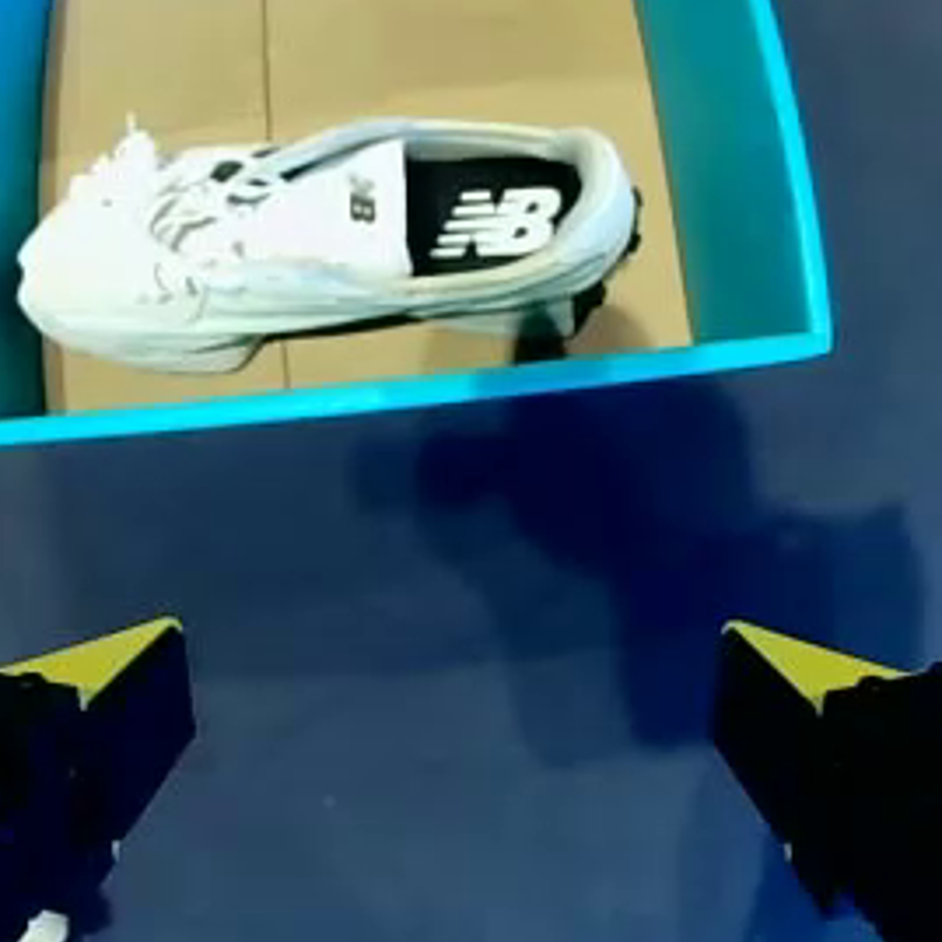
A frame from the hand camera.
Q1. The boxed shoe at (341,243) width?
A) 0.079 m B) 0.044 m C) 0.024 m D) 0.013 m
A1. A)

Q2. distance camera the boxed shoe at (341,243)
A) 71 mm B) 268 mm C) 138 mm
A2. B)

